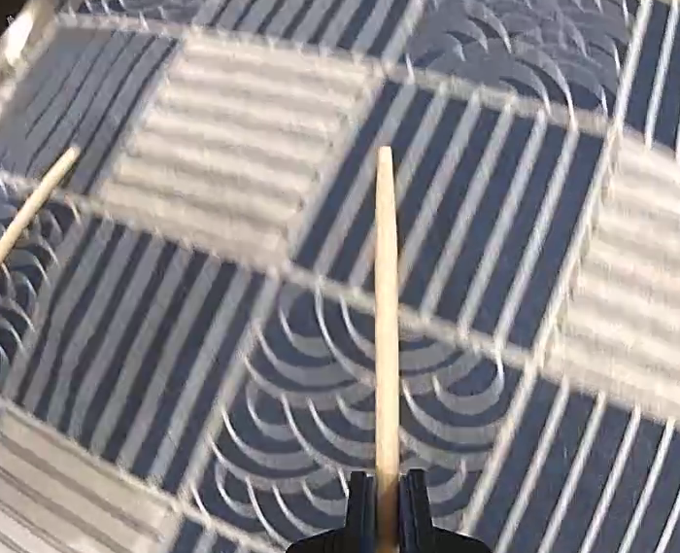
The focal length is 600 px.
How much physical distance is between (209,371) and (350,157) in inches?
3.37

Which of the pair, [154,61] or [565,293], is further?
[154,61]

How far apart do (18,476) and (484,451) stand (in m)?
0.17

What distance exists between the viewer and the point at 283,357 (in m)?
0.19

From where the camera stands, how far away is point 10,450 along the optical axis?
19.5 cm

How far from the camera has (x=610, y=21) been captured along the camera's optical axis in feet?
0.67

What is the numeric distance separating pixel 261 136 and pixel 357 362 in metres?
0.09

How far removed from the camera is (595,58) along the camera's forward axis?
19.9cm

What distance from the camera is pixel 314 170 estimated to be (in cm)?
20.4

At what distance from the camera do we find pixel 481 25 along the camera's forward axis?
211mm

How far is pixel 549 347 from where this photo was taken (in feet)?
0.57

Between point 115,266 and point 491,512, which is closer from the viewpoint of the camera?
point 491,512

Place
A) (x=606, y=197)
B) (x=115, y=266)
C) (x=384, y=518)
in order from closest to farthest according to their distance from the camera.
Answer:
(x=384, y=518), (x=606, y=197), (x=115, y=266)

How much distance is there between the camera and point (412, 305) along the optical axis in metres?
0.18

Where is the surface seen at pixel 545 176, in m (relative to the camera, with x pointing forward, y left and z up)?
(0.189, -0.068, 0.034)

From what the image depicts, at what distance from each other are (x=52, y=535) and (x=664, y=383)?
0.21 meters

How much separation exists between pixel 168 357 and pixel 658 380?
15.8 cm

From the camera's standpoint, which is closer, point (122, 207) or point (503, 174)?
point (503, 174)

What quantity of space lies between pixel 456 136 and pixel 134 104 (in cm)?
12.9

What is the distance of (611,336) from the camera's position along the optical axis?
17.0cm

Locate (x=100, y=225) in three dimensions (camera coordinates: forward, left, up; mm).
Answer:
(214, 91, 21)

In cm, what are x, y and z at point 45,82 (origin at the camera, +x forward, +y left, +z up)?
(24.5, 13.7, 9.4)

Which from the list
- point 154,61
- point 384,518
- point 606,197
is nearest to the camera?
point 384,518
